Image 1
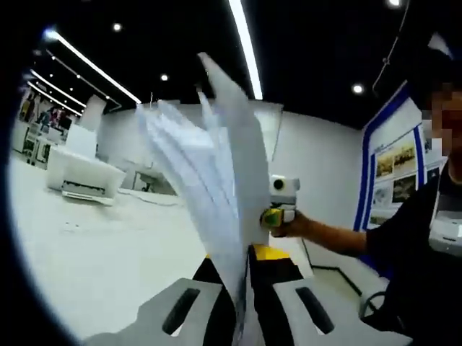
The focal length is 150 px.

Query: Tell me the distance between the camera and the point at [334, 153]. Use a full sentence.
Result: From where the picture was taken, the point at [334, 153] is about 220cm away.
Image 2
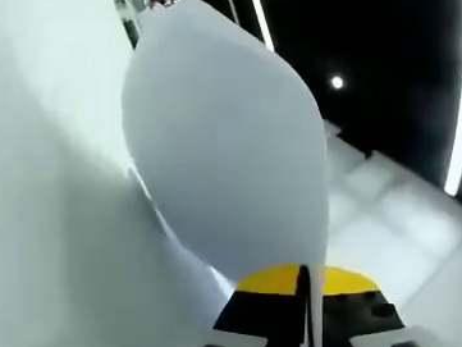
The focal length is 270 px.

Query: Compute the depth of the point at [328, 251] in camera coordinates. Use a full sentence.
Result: The camera sees the point at [328, 251] at a depth of 255cm.
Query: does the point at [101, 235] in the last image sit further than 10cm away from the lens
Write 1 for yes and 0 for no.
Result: 1
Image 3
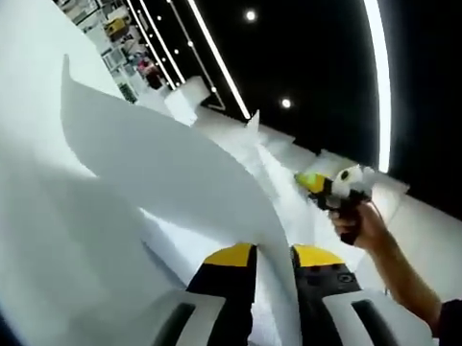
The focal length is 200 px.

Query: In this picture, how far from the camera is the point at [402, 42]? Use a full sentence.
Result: The estimated depth of the point at [402, 42] from the camera is 118cm.
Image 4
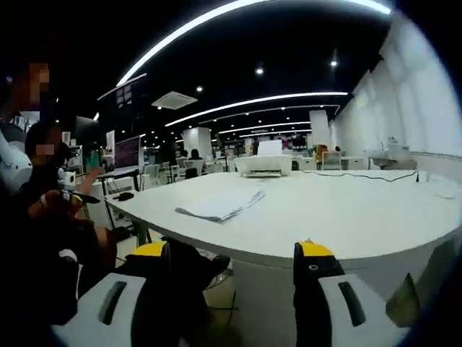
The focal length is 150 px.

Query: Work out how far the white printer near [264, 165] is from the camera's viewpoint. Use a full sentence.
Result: Relative to the camera, the white printer near [264, 165] sits at a depth of 110cm.
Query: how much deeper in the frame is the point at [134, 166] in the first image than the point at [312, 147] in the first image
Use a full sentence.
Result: The range offset of the point at [134, 166] in the first image beyond the point at [312, 147] in the first image is 71cm.
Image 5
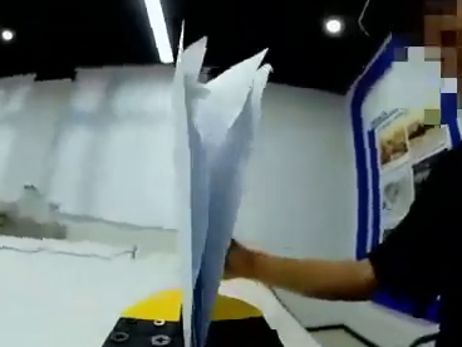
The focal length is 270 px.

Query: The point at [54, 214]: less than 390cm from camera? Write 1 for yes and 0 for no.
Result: 1
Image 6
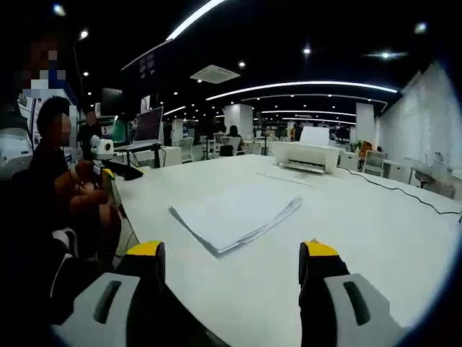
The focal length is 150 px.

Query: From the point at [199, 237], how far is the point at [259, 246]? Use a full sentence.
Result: The direct distance between the point at [199, 237] and the point at [259, 246] works out to 11cm.
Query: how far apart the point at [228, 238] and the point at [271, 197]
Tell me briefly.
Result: The point at [228, 238] and the point at [271, 197] are 23cm apart.
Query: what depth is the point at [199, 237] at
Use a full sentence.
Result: Along the camera's viewing axis, the point at [199, 237] is 25cm out.
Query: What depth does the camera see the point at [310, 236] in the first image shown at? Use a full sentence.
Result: From the lens, the point at [310, 236] in the first image shown is about 37cm away.
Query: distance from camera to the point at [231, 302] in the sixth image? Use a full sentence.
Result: The z-distance from the camera to the point at [231, 302] in the sixth image is 13cm.
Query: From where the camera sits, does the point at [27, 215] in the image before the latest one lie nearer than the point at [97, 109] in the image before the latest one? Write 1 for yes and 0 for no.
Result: 1
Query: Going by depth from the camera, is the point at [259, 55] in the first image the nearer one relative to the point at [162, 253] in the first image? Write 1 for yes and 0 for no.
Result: 0
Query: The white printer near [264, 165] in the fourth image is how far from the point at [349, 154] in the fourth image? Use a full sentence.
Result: Taking depth into account, the point at [349, 154] in the fourth image and the white printer near [264, 165] in the fourth image are 477cm apart.
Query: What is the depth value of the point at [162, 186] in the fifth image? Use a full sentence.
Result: The image puts the point at [162, 186] in the fifth image at a depth of 245cm.
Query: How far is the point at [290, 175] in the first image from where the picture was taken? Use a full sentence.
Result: The image puts the point at [290, 175] in the first image at a depth of 232cm.
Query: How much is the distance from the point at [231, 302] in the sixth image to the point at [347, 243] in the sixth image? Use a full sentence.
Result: The point at [347, 243] in the sixth image lies at a distance from the point at [231, 302] in the sixth image of about 23cm.
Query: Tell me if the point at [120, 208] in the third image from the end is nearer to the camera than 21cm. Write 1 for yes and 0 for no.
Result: 0
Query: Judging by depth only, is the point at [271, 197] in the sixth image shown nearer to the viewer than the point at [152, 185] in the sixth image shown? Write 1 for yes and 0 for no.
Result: 1
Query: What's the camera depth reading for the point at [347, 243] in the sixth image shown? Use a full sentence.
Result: From the look of it, the point at [347, 243] in the sixth image shown is 20cm from the camera.
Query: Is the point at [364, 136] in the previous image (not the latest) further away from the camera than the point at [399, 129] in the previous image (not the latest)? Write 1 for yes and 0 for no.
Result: 1
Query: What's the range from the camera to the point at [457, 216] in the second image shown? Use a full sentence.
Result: The point at [457, 216] in the second image shown appears at a camera distance of 208cm.
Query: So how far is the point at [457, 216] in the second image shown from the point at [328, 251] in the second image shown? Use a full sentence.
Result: The segment joining the point at [457, 216] in the second image shown and the point at [328, 251] in the second image shown has a length of 147cm.
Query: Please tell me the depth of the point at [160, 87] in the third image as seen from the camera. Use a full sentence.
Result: The estimated depth of the point at [160, 87] in the third image from the camera is 604cm.
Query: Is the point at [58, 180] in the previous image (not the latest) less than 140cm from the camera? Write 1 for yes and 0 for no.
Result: 0
